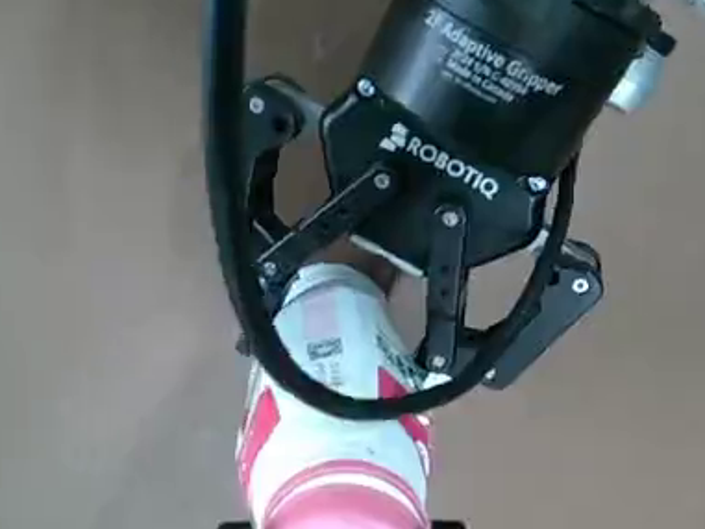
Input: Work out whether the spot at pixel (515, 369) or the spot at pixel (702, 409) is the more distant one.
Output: the spot at pixel (702, 409)
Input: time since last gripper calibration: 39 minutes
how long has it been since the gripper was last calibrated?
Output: 39 minutes
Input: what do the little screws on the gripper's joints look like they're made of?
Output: they look like they're made of shiny metal.
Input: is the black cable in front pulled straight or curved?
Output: curved into a loop
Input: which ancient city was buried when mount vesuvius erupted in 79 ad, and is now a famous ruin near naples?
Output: pompeii
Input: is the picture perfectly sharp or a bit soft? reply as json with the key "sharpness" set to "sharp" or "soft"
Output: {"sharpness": "soft"}
